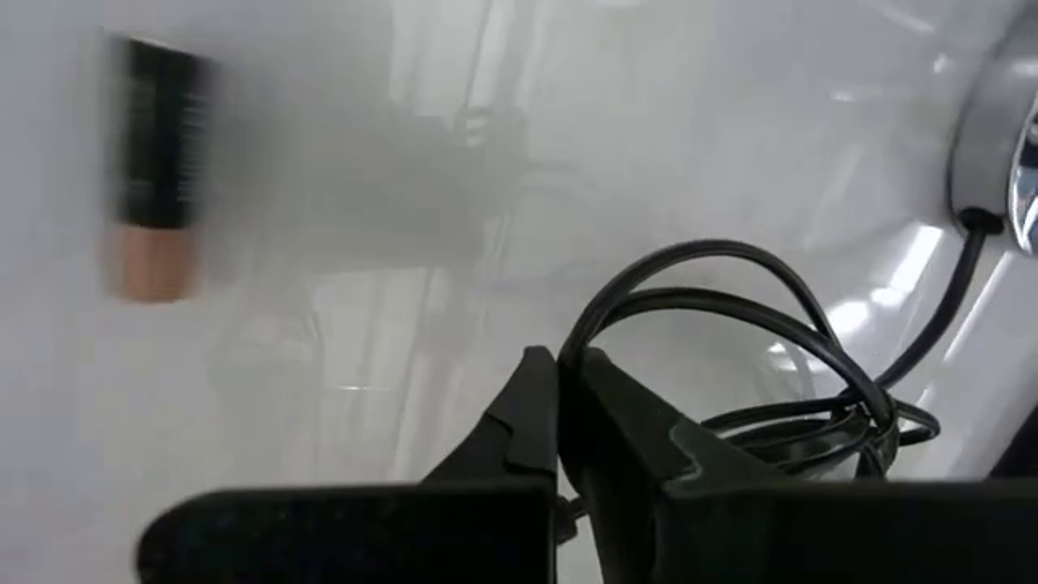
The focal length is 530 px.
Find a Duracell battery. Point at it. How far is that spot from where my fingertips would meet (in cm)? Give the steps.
Where the fingertips would meet: at (570, 382), depth: about 10.9 cm
Duracell battery: at (164, 73), depth: about 9.9 cm
Forward = object depth - fingertip depth = 9.9 - 10.9 = -1.0 cm
Right of the fingertips: about -7.7 cm
Down from the fingertips: about -5.9 cm
Total distance = sqrt(forward^2 + right^2 + down^2) = sqrt((-1.0)^2 + (-7.7)^2 + (-5.9)^2) = 9.8 cm
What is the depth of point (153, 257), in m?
0.114
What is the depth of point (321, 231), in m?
0.128
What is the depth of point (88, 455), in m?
0.129
